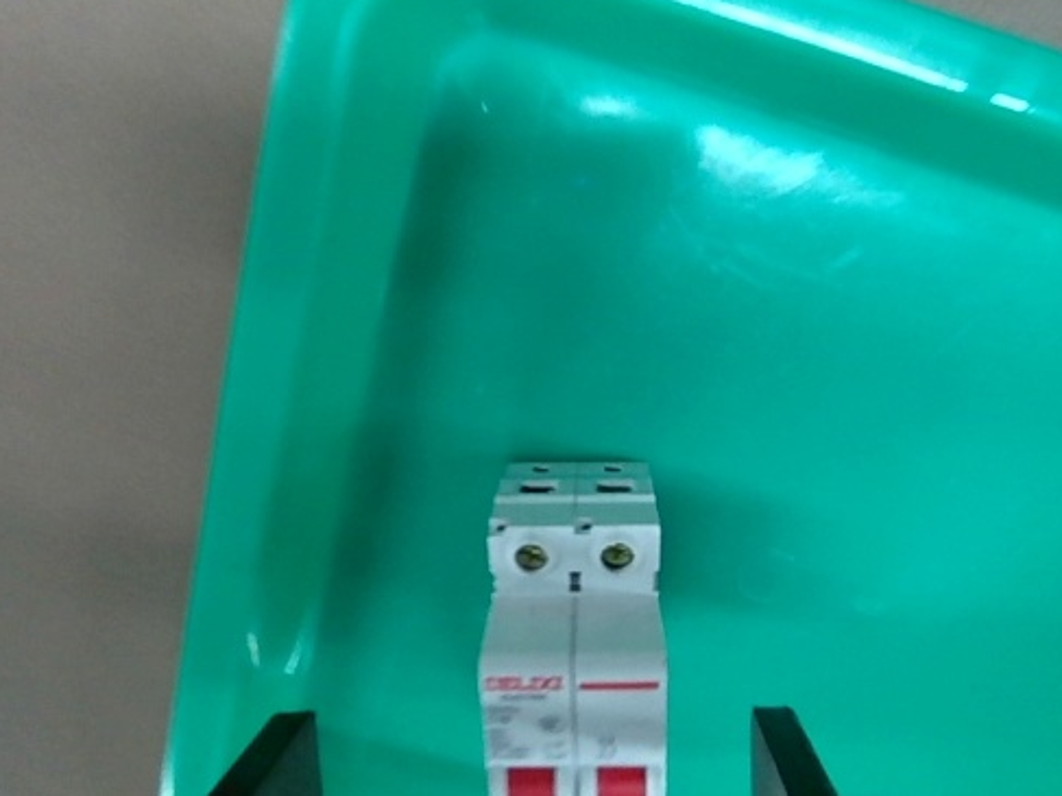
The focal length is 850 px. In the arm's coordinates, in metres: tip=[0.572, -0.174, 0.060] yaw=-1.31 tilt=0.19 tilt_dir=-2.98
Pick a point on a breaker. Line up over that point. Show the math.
Breaker: pixel (574, 664)
Spot straight below the gripper: (534, 733)
Offset right in the picture ~ 0.008 m
Offset up in the picture ~ 0.014 m
Picture right, in the arm's axes = (cos(yaw), sin(yaw)) = (cos(-1.31), sin(-1.31)) = (0.258, -0.966)
Picture up, in the arm's axes = (-sin(yaw), cos(yaw)) = (0.966, 0.258)
Move = offset right * picture right + offset up * picture up = 0.008 * (0.258, -0.966) + 0.014 * (0.966, 0.258) = (0.016, -0.004) m
Target = tip + move = (0.572, -0.174) + (0.016, -0.004) = (0.588, -0.178) m
Length of the move = sqrt(0.016**2 + (-0.004)**2) = 0.016 m
Lined up before the move (within 0.02 m)? 0.016 < 0.02, so yes
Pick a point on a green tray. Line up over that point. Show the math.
Green tray: pixel (975, 448)
Spot straight below the gripper: (534, 733)
Offset right in the picture ~ 0.108 m
Offset up in the picture ~ 0.035 m
Picture right, in the arm's axes = (cos(yaw), sin(yaw)) = (cos(-1.31), sin(-1.31)) = (0.258, -0.966)
Picture up, in the arm's axes = (-sin(yaw), cos(yaw)) = (0.966, 0.258)
Move = offset right * picture right + offset up * picture up = 0.108 * (0.258, -0.966) + 0.035 * (0.966, 0.258) = (0.062, -0.095) m
Target = tip + move = (0.572, -0.174) + (0.062, -0.095) = (0.634, -0.269) m
Length of the move = sqrt(0.062**2 + (-0.095)**2) = 0.113 m
Lined up before the move (within 0.02 m)? 0.113 >= 0.02, so no
